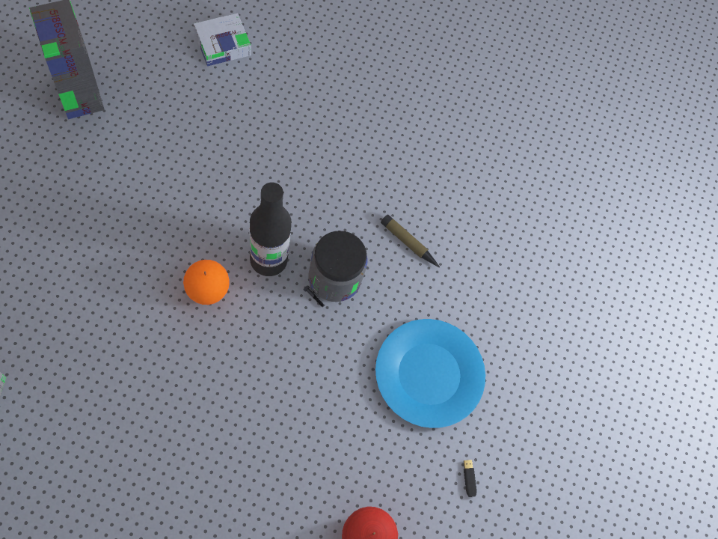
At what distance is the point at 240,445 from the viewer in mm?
1195

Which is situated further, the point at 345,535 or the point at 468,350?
the point at 468,350

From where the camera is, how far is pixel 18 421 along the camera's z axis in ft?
3.838

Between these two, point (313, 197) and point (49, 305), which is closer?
point (49, 305)

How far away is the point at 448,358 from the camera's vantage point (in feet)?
4.194

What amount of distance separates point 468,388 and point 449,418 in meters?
0.057

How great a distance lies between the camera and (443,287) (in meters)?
1.326

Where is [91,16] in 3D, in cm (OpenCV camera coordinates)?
(-46.8, -44.2, 143.8)

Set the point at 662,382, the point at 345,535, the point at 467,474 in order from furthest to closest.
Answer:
1. the point at 662,382
2. the point at 467,474
3. the point at 345,535

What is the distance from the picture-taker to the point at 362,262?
1.219 meters

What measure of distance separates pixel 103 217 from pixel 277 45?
1.442 ft

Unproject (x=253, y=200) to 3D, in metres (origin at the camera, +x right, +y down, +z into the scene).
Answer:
(-0.173, -0.113, 1.344)

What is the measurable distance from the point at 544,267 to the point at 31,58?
3.058ft

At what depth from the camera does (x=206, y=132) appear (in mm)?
1380

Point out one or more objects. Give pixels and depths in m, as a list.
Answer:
- marker (407,239): 1.331 m
- bottle (270,232): 1.158 m

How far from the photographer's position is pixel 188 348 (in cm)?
123.9

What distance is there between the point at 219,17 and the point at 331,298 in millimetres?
548

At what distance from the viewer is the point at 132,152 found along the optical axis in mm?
1350
